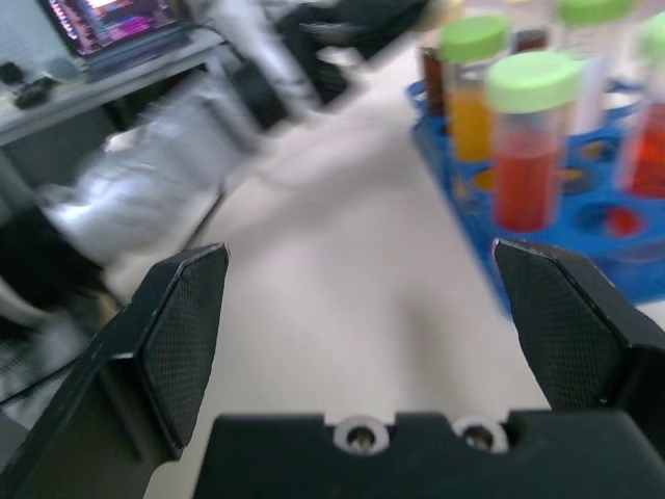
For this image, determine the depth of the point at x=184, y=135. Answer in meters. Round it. about 0.22 metres
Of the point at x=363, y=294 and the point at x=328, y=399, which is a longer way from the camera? the point at x=363, y=294
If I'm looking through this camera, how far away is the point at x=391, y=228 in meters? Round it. about 0.29 metres
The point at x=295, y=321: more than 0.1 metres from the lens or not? yes
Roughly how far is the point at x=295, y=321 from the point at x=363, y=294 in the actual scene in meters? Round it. about 0.04 metres
